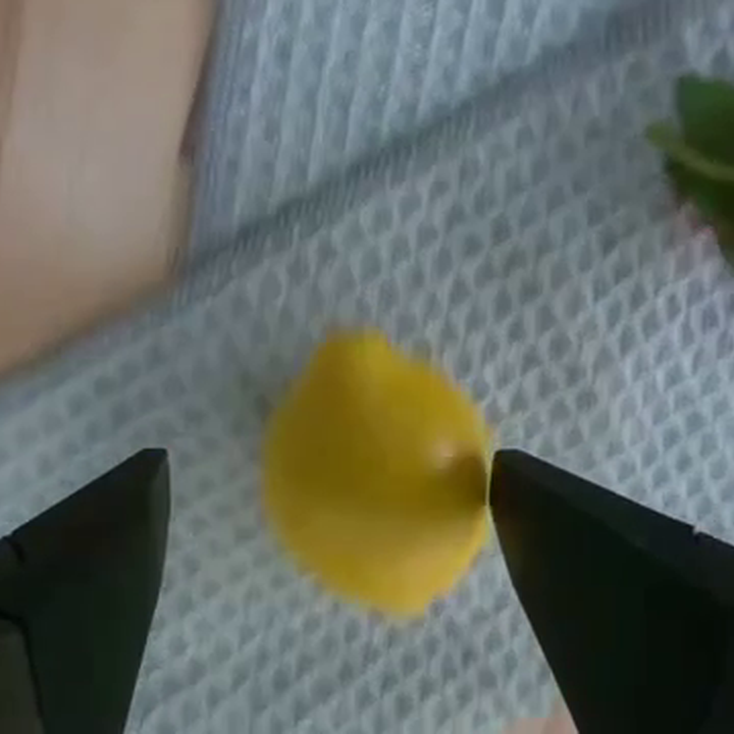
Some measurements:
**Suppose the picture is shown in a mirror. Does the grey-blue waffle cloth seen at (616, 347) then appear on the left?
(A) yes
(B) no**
A

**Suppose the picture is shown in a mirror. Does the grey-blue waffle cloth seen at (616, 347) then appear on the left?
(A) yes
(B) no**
A

